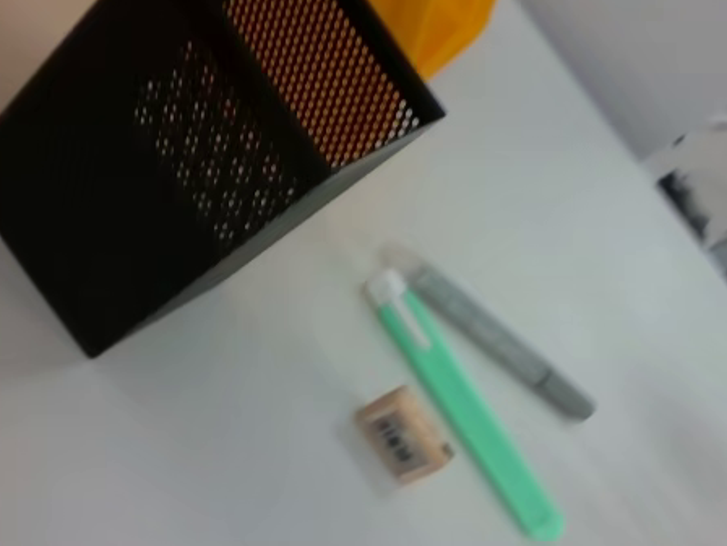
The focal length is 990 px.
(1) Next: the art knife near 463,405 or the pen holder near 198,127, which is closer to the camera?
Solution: The pen holder.
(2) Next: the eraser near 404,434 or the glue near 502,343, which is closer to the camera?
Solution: The eraser.
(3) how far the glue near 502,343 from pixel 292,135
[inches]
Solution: Around 9.3 in.
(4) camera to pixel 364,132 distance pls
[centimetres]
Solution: Around 30.5 cm.
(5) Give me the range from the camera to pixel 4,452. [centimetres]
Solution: Around 25.8 cm.
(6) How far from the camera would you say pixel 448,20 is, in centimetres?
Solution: Around 46.4 cm.
